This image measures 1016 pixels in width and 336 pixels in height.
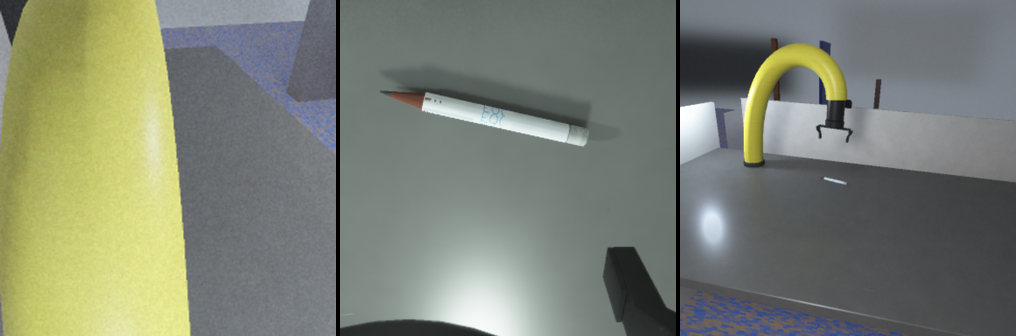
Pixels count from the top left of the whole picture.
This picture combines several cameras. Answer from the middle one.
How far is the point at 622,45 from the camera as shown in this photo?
286 mm

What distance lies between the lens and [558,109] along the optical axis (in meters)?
0.307

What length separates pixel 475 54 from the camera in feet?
0.945

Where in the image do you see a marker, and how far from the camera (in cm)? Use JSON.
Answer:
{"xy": [493, 117], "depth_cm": 29.8}

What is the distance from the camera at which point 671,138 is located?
31.9 centimetres

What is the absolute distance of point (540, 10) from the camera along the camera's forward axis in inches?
10.83

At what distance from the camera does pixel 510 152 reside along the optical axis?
1.060 feet

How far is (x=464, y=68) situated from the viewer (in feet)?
0.959
